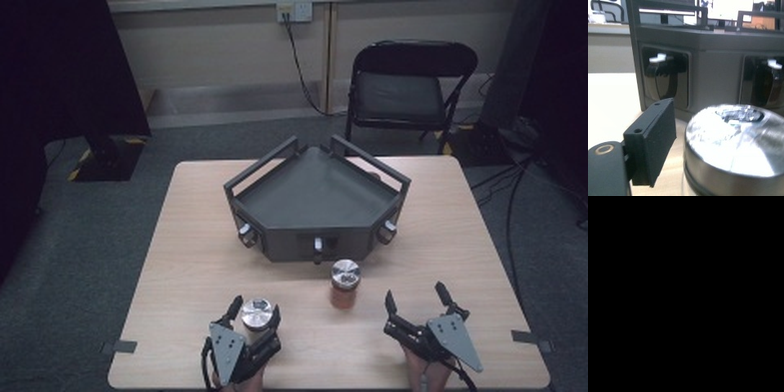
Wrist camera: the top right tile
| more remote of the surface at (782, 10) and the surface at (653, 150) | surface at (782, 10) |
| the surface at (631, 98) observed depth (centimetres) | 34.2 |
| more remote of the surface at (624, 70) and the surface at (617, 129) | surface at (624, 70) |
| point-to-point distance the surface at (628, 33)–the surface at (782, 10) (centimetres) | 131.8 |
